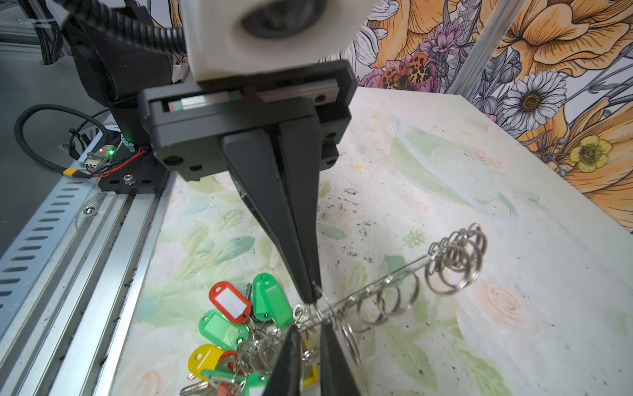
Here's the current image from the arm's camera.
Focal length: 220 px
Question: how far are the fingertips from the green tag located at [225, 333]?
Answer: 11.9 cm.

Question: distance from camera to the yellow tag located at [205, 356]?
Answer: 17.4 cm.

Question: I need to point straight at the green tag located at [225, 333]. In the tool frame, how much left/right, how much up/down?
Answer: 6.7 cm left, then 7.9 cm down.

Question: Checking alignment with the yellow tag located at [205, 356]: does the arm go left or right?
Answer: Left.

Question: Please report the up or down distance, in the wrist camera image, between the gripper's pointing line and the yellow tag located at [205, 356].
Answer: 8.8 cm down.

